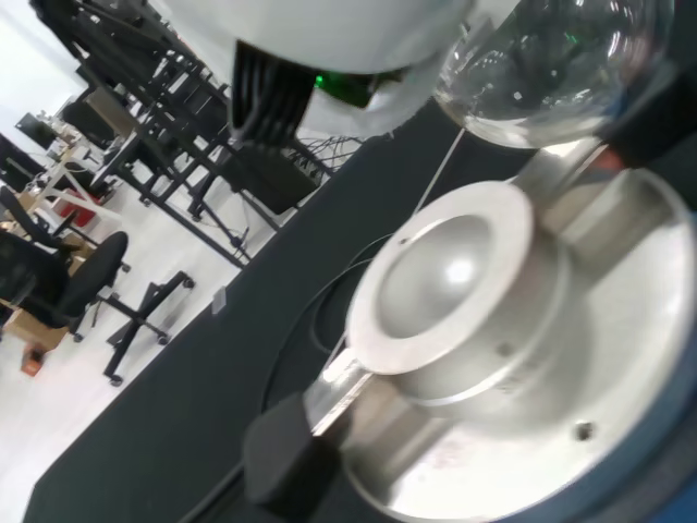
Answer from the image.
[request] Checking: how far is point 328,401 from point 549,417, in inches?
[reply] 2.9 inches
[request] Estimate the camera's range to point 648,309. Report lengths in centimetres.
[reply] 18.9 centimetres
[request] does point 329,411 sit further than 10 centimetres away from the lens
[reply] yes
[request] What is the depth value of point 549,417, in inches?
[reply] 7.5 inches
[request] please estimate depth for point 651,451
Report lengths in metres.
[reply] 0.175 metres
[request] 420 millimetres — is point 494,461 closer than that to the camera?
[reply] yes
